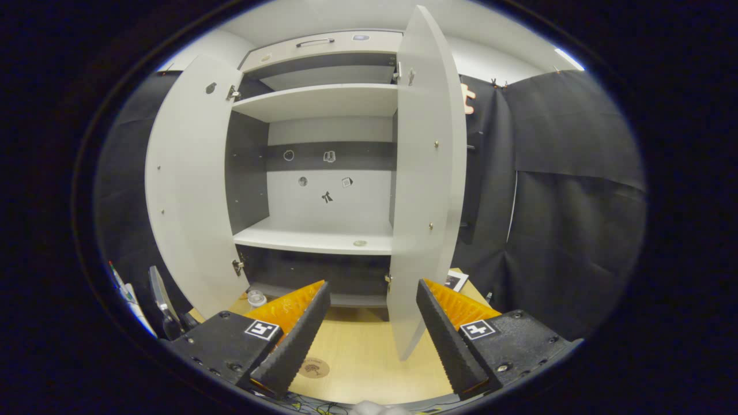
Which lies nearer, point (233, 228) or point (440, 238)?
point (440, 238)

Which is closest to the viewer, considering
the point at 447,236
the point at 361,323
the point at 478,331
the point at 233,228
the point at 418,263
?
the point at 478,331

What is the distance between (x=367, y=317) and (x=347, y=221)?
400mm

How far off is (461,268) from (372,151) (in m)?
1.00

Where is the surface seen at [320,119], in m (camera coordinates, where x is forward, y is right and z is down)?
(0.547, -0.171, -0.361)

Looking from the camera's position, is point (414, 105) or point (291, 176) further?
point (291, 176)

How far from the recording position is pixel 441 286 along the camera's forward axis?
0.413 ft

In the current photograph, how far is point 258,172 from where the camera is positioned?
0.55 metres

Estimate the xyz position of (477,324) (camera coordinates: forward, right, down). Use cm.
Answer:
(6.5, 5.5, 6.6)

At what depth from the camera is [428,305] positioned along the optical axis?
0.363ft

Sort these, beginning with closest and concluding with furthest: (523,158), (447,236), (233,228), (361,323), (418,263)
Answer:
(447,236)
(418,263)
(233,228)
(361,323)
(523,158)

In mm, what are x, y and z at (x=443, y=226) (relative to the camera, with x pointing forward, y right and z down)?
(165, 70, 16)

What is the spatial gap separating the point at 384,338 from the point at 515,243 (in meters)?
0.95

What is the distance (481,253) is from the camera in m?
1.01

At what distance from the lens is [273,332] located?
6.1 centimetres

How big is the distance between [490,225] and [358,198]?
2.813 ft

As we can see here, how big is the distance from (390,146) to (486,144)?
68.2 centimetres

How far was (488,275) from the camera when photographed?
1.03 m

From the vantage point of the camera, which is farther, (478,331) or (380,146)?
(380,146)

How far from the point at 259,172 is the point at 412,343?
27.18 inches

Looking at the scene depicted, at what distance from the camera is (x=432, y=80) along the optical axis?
15.2 centimetres

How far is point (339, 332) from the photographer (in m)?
0.48

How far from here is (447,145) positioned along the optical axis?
0.15m
